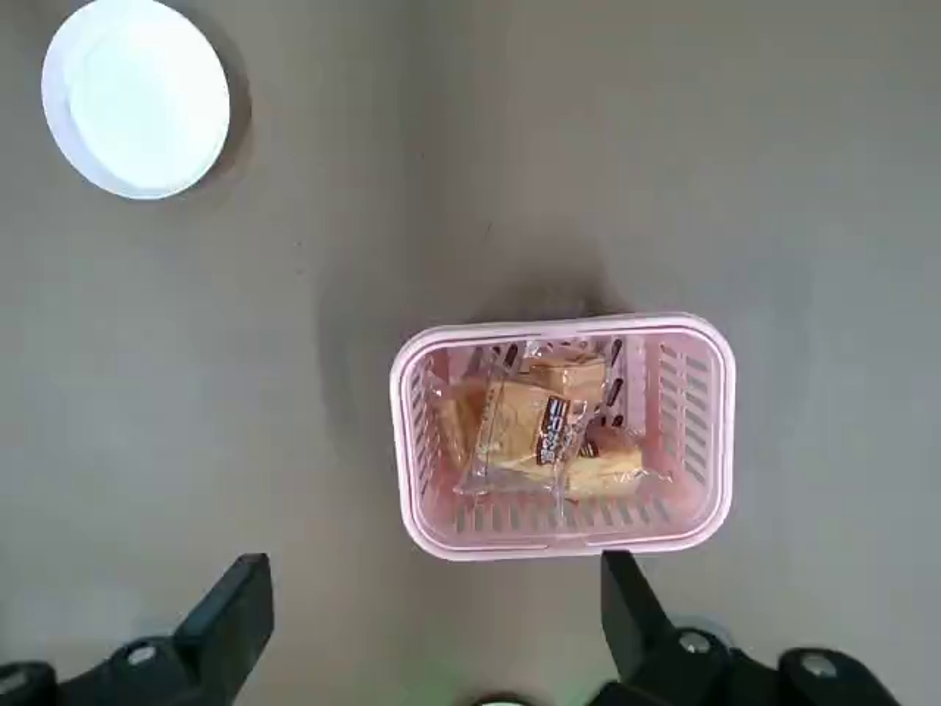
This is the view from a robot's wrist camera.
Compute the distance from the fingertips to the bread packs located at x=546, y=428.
12.8 inches.

